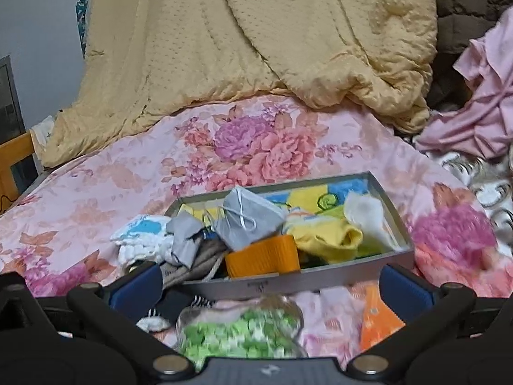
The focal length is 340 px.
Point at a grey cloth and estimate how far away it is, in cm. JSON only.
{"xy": [249, 223], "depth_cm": 40.8}
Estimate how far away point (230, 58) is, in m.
0.86
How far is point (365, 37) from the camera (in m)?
0.81
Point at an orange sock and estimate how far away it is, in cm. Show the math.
Position in the image: (262, 255)
Opposite edges: (258, 241), (264, 274)
Size in the image = sqrt((264 - 258)**2 + (274 - 241)**2) = 34 px
Physical size ~ 3.8 cm
Depth = focal length * physical size / size in the image = 340 * 3.8 / 34 = 38.0 cm
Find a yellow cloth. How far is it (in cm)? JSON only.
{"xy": [327, 239], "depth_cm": 38.7}
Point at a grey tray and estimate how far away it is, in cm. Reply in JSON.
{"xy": [400, 227], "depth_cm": 40.9}
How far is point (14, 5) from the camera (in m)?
1.12
